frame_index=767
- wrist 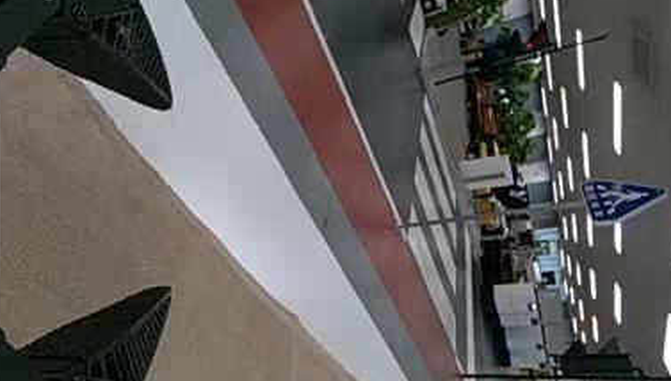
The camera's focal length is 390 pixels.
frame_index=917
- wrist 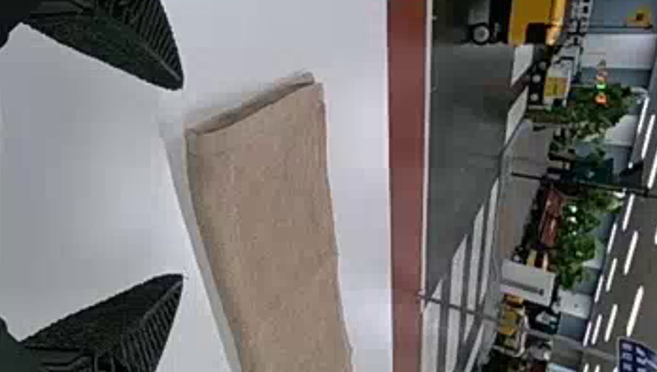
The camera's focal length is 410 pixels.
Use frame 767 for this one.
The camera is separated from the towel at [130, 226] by 0.3 m.
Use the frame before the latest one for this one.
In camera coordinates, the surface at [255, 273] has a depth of 0.4 m.
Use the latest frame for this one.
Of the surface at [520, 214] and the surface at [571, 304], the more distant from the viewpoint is the surface at [571, 304].
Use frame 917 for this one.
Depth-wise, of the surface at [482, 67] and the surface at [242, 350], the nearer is the surface at [242, 350].
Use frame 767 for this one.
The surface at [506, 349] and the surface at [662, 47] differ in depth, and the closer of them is the surface at [662, 47].
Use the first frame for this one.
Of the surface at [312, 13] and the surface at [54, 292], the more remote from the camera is the surface at [312, 13].
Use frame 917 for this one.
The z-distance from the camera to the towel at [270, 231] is 0.4 m.
